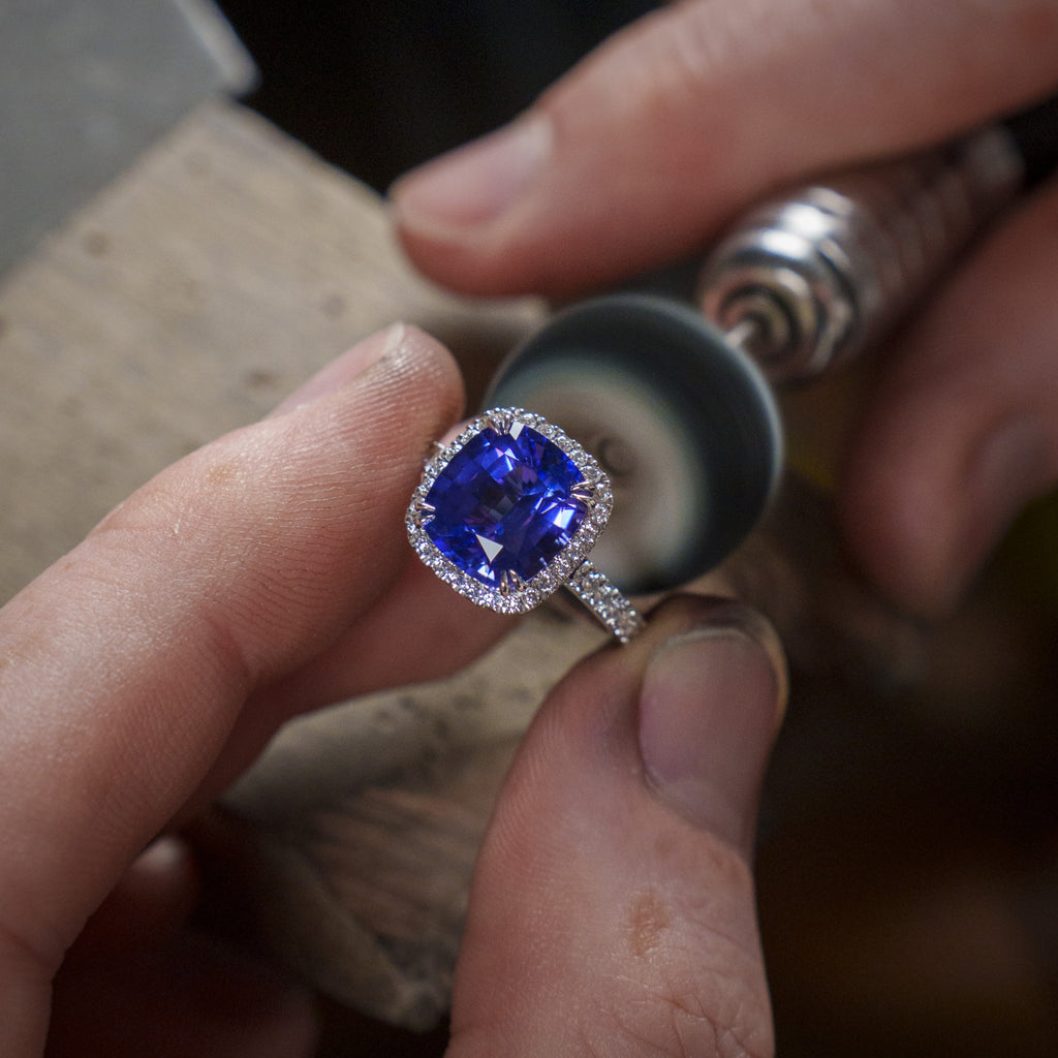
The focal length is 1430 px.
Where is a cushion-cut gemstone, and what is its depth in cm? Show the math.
Location: (505, 504)
Edges: (450, 560), (559, 447)
Size in the image = sqrt((559 - 450)^2 + (560 - 447)^2) = 157 px
Real size: about 1.0 cm
Distance = focal length * real size / size in the image = 1430 * 1.0 / 157 = 9.1 cm
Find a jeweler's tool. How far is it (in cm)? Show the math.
Location: (656, 430)
Edges: (580, 305), (728, 553)
Size in the image = sqrt((728 - 580)^2 + (553 - 305)^2) = 289 px
Real size: about 2.0 cm
Distance = focal length * real size / size in the image = 1430 * 2.0 / 289 = 9.9 cm
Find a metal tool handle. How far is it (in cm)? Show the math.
Location: (851, 253)
Edges: (724, 329), (1017, 151)
Size in the image = sqrt((1017 - 724)^2 + (329 - 151)^2) = 343 px
Real size: about 2.8 cm
Distance = focal length * real size / size in the image = 1430 * 2.8 / 343 = 11.7 cm
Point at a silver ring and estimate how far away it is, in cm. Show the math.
Location: (518, 518)
Edges: (439, 445), (638, 629)
Size in the image = sqrt((638 - 439)^2 + (629 - 445)^2) = 271 px
Real size: about 1.7 cm
Distance = focal length * real size / size in the image = 1430 * 1.7 / 271 = 9.0 cm
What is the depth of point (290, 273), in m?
0.128
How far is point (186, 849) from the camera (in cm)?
10.8
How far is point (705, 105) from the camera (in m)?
0.133
